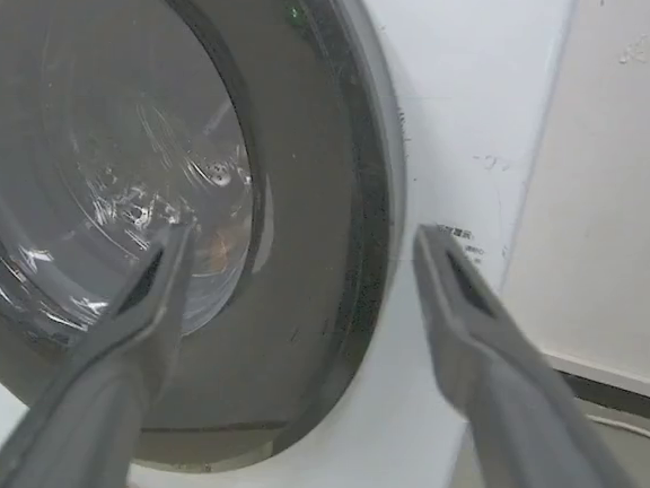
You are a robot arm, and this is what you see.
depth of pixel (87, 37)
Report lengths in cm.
39.2 cm.
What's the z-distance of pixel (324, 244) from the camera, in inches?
12.3 in.
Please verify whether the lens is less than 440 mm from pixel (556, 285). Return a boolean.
False
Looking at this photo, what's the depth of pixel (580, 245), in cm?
84.5 cm.
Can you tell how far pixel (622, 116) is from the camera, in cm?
75.8 cm.
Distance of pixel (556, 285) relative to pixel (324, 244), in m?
0.676 m.
